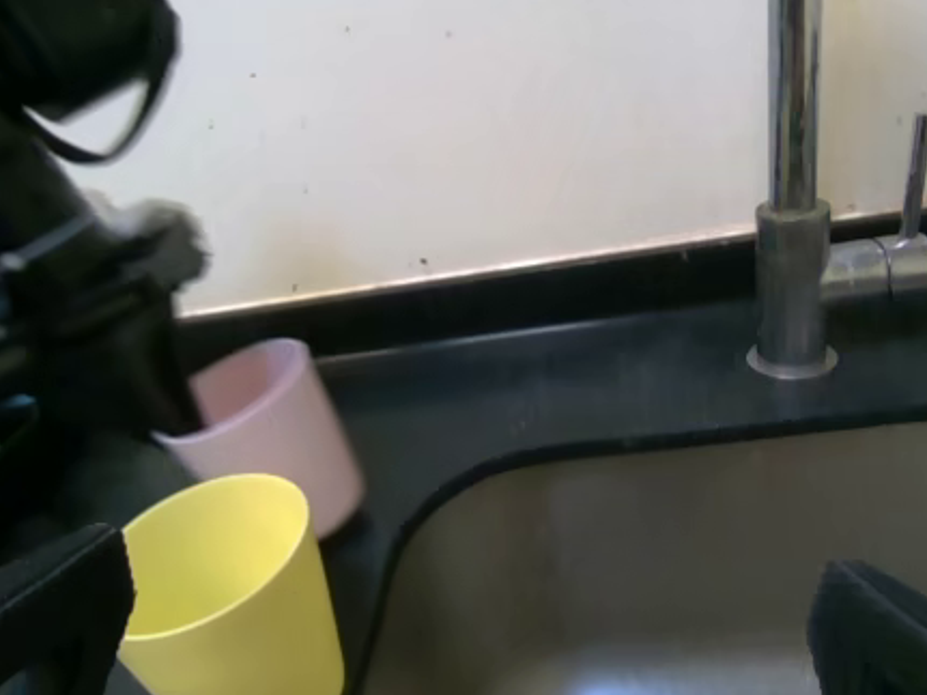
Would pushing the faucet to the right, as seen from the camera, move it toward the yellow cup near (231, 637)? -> no
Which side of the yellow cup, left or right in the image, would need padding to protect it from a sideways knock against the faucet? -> right
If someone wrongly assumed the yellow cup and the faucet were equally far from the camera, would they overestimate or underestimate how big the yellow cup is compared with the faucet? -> overestimate
